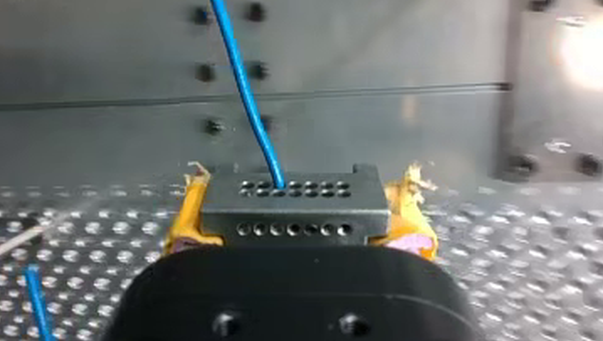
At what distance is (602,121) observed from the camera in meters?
0.251

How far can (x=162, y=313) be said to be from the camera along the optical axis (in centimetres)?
7.3

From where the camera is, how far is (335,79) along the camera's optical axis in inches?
10.76

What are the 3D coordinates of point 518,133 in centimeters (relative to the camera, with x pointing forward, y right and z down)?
(26.0, 11.1, -1.9)

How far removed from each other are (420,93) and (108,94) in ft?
0.598

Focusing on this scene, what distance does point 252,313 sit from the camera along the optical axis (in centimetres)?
7.4

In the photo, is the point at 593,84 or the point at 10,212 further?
the point at 10,212

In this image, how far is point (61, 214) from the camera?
0.329m

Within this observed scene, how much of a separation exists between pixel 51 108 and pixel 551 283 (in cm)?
31.1

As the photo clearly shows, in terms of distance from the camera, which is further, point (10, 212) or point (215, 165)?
point (10, 212)

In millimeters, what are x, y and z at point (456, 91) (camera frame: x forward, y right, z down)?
(264, 80, -41)

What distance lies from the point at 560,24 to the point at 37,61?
0.290 metres

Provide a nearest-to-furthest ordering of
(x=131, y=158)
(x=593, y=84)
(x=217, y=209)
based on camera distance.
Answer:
(x=217, y=209) → (x=593, y=84) → (x=131, y=158)

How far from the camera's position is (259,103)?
0.285 m

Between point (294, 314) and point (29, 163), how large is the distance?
12.08 inches

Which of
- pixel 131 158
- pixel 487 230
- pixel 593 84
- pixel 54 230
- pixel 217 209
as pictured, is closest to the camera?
pixel 217 209

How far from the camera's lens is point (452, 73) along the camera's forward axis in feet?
0.858

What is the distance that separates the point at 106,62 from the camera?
295 millimetres

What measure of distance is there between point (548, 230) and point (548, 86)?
0.078 metres

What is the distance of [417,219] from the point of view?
4.83 inches

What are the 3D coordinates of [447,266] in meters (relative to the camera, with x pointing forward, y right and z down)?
(0.290, 0.083, 0.055)

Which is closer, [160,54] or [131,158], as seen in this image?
[160,54]

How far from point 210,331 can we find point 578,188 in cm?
25.1
